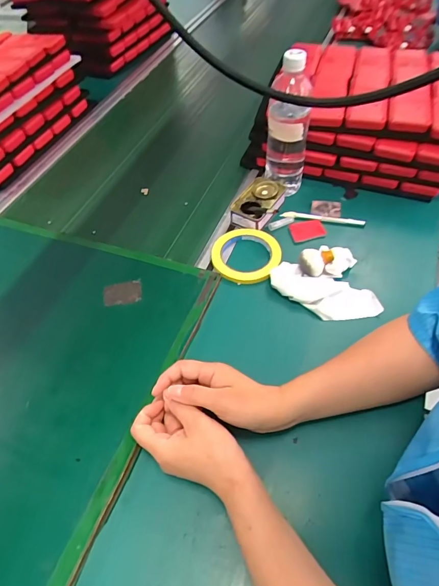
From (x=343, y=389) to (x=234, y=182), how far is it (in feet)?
1.662

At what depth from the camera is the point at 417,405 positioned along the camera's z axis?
0.459 m

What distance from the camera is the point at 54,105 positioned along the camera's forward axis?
997mm

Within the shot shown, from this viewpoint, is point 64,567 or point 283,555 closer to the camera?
point 283,555

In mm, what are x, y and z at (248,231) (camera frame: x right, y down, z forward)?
(48, -100, 622)

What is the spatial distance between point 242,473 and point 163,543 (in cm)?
11.4

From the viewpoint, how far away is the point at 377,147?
632mm

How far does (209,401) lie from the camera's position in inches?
15.50

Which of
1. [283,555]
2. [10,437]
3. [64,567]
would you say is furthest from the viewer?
[10,437]

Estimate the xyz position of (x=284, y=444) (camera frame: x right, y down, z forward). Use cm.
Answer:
(7.4, 17.3, 43.8)

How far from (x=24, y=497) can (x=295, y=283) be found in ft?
1.366

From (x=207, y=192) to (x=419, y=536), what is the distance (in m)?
0.660

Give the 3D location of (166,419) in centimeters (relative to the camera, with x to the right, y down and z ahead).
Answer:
(-6.0, 14.3, 43.3)

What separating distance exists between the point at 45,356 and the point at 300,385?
0.335 meters

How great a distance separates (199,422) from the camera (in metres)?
0.390

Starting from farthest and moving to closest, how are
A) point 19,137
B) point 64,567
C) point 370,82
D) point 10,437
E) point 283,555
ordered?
point 19,137
point 370,82
point 10,437
point 64,567
point 283,555

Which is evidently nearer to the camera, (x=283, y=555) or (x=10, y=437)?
(x=283, y=555)

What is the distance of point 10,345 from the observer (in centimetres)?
52.9

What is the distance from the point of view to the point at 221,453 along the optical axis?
37.0cm

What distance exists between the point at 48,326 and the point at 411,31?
3.758 ft

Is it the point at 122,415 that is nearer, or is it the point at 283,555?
the point at 283,555

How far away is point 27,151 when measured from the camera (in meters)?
0.891

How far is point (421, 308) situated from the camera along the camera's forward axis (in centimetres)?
43.9
